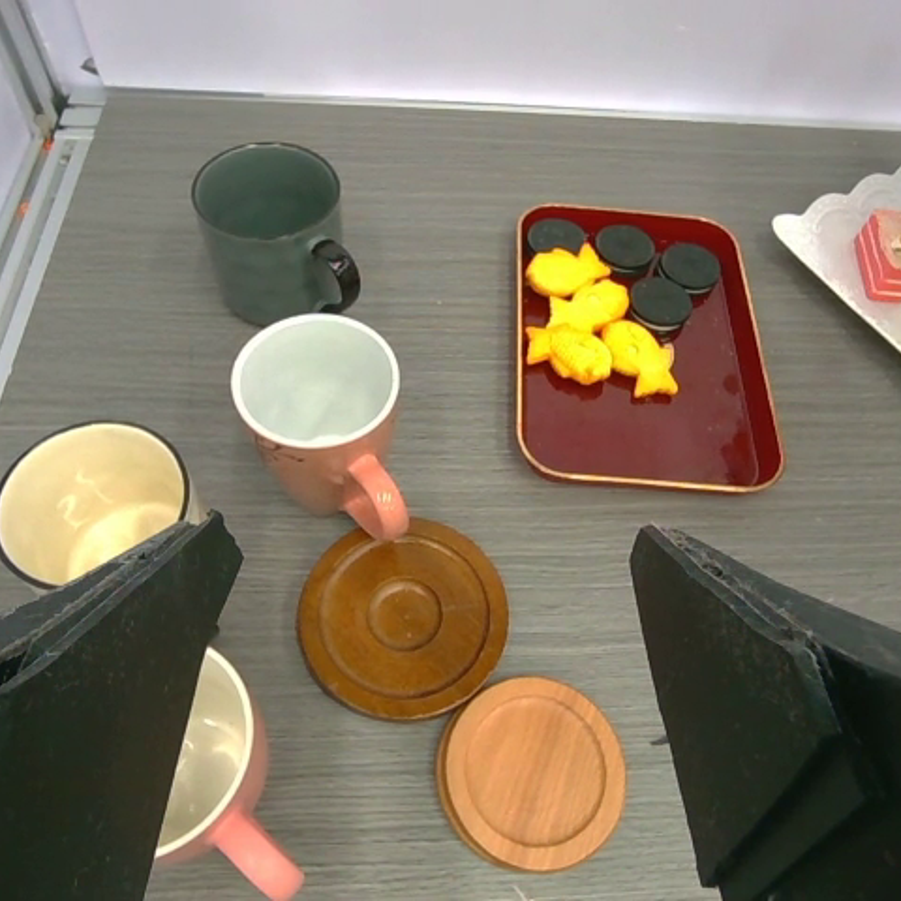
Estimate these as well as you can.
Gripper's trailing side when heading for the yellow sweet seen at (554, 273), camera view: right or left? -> Left.
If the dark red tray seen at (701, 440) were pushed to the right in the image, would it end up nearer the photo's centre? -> No.
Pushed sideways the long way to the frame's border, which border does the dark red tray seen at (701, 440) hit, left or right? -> Left.
